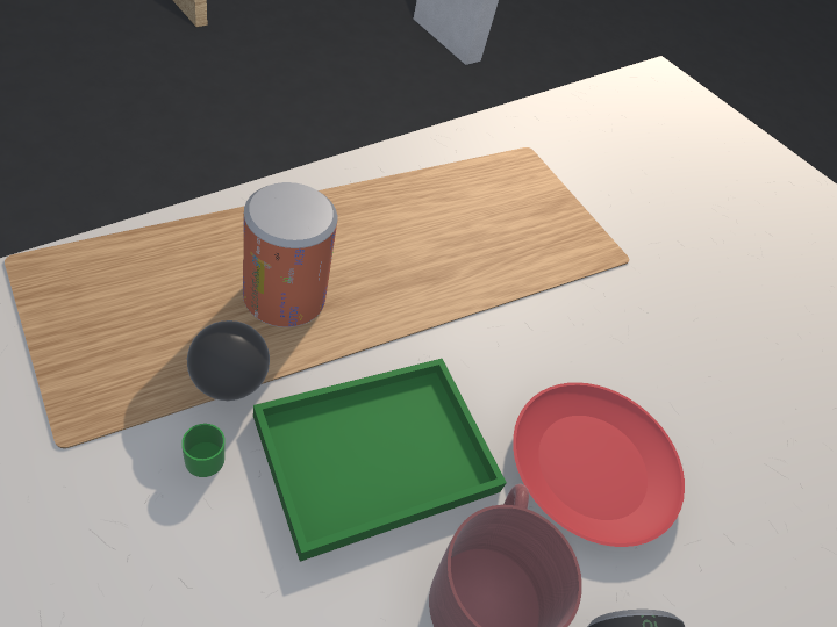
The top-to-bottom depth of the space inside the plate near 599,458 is 0.5 inches.
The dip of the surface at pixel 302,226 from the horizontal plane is 0°.
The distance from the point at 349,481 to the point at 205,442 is 4.5 inches.
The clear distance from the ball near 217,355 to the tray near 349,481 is 0.3 inches.
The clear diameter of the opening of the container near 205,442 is 1.1 inches.
